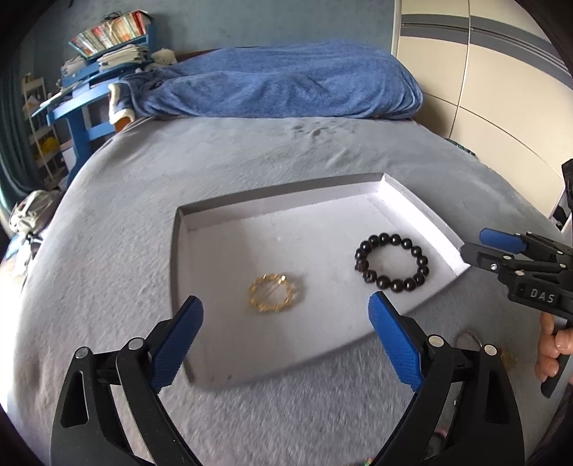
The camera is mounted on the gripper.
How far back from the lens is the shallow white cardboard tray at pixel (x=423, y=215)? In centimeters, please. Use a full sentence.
Looking through the camera, the shallow white cardboard tray at pixel (x=423, y=215) is about 24.9 cm away.
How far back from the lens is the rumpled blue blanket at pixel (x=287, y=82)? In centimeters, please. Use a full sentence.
Looking through the camera, the rumpled blue blanket at pixel (x=287, y=82) is about 70.9 cm away.
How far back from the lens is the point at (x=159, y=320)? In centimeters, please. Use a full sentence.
Looking through the camera, the point at (x=159, y=320) is about 16.3 cm away.
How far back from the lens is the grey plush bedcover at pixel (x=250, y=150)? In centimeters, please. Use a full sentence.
Looking through the camera, the grey plush bedcover at pixel (x=250, y=150) is about 43.2 cm away.
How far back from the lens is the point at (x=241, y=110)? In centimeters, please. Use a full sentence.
Looking through the camera, the point at (x=241, y=110) is about 72.4 cm away.
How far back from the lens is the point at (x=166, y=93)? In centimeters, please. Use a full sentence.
Looking through the camera, the point at (x=166, y=93) is about 62.3 cm away.
